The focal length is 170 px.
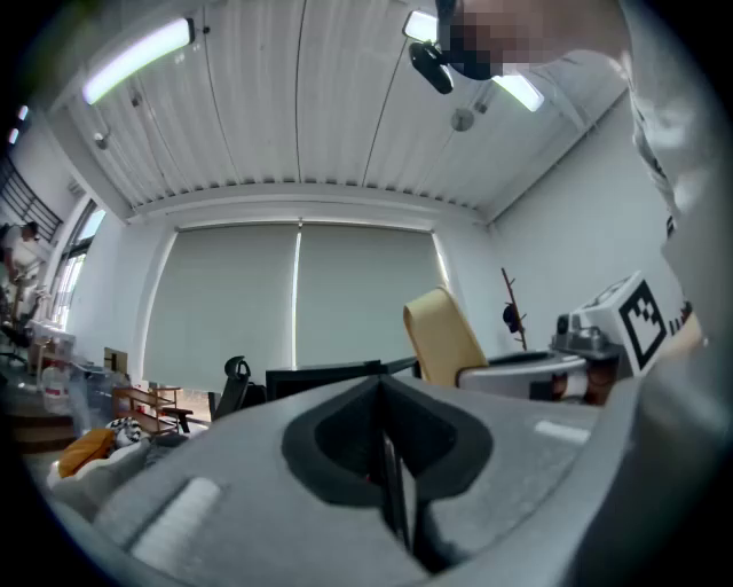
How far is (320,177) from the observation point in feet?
6.153

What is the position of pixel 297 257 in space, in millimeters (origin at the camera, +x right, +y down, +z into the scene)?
(-882, -407, 1924)

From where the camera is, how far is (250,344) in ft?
4.879

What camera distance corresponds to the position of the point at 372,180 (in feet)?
6.697

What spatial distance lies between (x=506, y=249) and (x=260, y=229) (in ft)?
12.563

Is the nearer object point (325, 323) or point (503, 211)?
point (325, 323)

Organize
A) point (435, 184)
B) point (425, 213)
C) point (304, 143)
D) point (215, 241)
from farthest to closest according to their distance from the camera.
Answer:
1. point (425, 213)
2. point (435, 184)
3. point (215, 241)
4. point (304, 143)

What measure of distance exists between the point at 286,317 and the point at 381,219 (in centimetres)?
175.4

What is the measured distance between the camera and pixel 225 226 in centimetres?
180.6

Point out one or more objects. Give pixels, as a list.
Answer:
- container [439,337]

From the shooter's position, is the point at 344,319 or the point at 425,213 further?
the point at 425,213

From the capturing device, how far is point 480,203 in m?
2.557

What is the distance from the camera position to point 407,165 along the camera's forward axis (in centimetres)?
184.1

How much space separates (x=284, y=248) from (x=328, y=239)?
55.4 cm

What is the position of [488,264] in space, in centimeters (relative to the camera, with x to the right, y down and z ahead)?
(191.0, -45.0, 248.7)

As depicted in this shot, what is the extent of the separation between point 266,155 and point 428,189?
2.184m

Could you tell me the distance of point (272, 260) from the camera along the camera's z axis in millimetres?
1833

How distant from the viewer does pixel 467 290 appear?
2.170 metres
